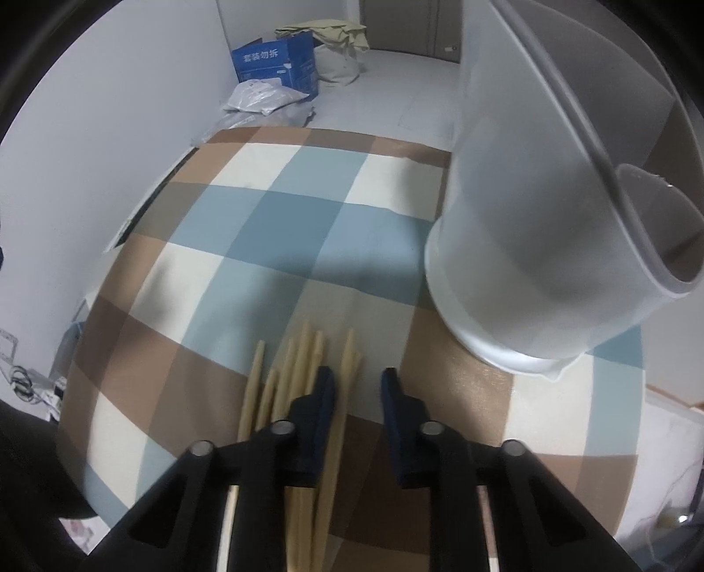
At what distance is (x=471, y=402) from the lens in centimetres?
12.1

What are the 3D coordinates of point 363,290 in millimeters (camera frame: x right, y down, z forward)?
(2, -8, 148)

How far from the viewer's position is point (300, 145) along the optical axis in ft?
0.682

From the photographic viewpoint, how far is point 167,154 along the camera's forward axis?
0.710 m

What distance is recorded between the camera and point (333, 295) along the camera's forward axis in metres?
0.148

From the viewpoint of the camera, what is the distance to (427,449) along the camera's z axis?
0.245 ft

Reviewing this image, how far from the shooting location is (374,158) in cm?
19.6

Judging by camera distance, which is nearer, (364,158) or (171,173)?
(364,158)

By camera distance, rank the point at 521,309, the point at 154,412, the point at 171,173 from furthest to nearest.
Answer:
the point at 171,173
the point at 154,412
the point at 521,309

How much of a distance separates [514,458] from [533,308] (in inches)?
1.88

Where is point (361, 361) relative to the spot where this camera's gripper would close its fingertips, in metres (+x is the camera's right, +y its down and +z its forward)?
(0.000, -0.009, 0.003)

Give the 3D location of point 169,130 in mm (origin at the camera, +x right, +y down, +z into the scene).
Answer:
(-696, -640, 657)

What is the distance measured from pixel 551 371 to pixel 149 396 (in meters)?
0.228

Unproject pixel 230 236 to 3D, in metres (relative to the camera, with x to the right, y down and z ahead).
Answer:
(-0.088, -0.047, 0.167)

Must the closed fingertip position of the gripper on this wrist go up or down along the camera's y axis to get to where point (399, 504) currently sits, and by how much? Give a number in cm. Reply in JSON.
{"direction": "down", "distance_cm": 5.7}

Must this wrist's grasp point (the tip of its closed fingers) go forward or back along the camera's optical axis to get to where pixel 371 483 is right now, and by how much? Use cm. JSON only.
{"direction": "back", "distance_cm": 2.2}

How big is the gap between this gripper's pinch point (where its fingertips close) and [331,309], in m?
0.040

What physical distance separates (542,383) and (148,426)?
0.756ft

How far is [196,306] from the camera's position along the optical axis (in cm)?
14.6

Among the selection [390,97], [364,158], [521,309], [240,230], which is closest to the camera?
[521,309]

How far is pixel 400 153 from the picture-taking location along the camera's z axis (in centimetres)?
19.9

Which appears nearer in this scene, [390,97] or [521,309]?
[521,309]

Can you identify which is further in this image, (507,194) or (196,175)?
(196,175)

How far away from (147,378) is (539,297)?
0.201 m

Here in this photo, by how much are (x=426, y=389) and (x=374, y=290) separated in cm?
5.9

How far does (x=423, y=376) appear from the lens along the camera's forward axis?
12.8 cm

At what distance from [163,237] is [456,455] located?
0.766 ft
